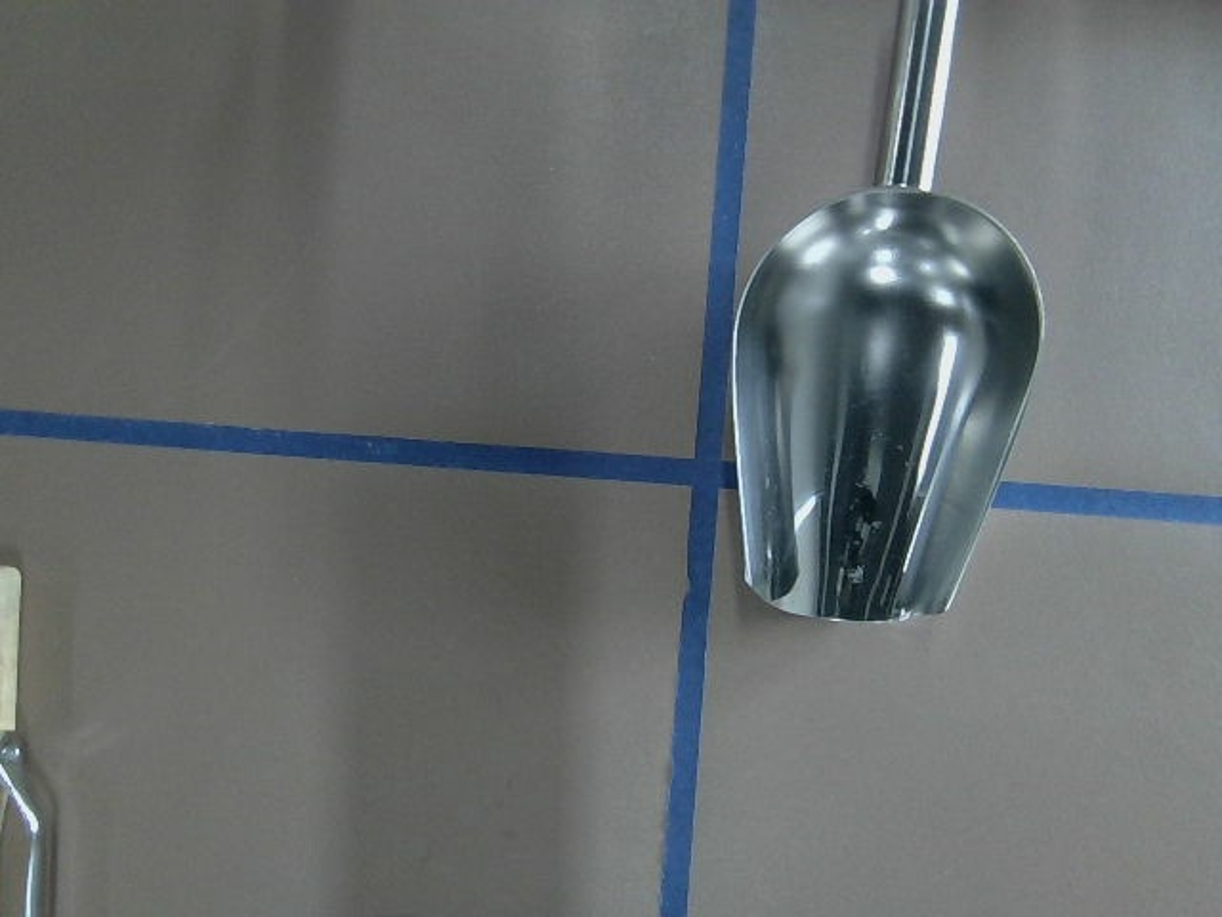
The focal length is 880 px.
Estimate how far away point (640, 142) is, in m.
0.329
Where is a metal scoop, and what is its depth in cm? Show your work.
Pixel: (888, 329)
Endpoints: (817, 616), (940, 121)
Size in pixels = √((940 − 817)² + (616 − 121)²) = 510 px
Real size ≈ 16.7 cm
Distance from the camera = focal length × real size ÷ size in pixels = 880 × 16.7 ÷ 510 = 28.8 cm
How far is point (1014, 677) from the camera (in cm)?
31.9
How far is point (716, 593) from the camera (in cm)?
32.5
